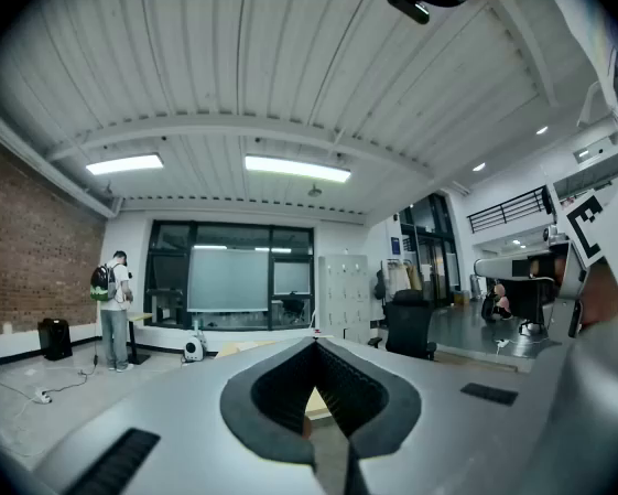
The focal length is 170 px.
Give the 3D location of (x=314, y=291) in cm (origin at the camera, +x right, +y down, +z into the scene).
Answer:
(11.0, 89.4, 328.1)

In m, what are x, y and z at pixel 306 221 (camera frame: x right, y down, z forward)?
(-0.046, -0.542, 3.368)

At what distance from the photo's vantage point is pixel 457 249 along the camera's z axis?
16.680ft

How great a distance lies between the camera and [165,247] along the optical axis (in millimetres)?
2740

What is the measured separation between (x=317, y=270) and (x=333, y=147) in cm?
223.0

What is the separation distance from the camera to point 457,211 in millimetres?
5408

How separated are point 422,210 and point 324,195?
13.989ft

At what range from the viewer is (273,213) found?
3.096m

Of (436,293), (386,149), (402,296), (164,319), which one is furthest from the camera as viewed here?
(436,293)

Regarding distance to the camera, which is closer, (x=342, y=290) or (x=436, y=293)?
(x=342, y=290)

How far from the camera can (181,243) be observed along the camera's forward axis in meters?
2.861

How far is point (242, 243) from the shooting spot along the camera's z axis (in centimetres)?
323.2

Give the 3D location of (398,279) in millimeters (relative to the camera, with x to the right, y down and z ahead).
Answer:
(1916, 674, 3258)

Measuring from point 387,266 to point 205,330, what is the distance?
3.929 meters

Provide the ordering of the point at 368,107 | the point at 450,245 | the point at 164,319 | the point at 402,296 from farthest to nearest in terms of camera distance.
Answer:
the point at 450,245 > the point at 164,319 > the point at 402,296 > the point at 368,107

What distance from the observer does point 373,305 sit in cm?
322.8

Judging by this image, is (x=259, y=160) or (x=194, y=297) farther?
(x=194, y=297)

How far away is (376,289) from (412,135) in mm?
2794

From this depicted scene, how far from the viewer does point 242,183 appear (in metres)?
2.464

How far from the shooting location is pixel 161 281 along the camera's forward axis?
8.512 feet

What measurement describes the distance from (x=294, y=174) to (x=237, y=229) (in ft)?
5.642

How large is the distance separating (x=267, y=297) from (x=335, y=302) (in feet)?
4.352
